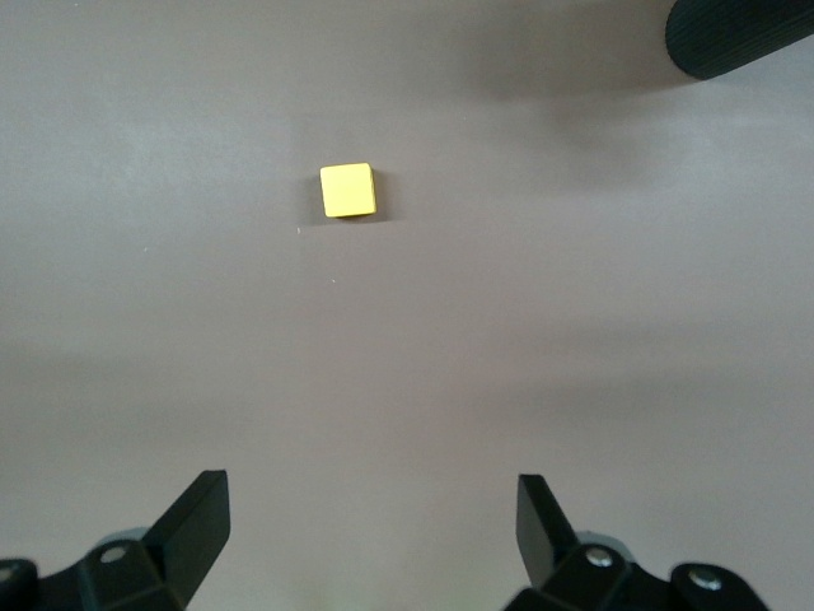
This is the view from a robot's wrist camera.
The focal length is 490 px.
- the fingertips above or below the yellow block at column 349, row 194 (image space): below
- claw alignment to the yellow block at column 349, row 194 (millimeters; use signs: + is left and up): 47, 134
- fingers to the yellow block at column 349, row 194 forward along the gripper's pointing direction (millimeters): 345
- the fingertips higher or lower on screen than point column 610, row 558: higher
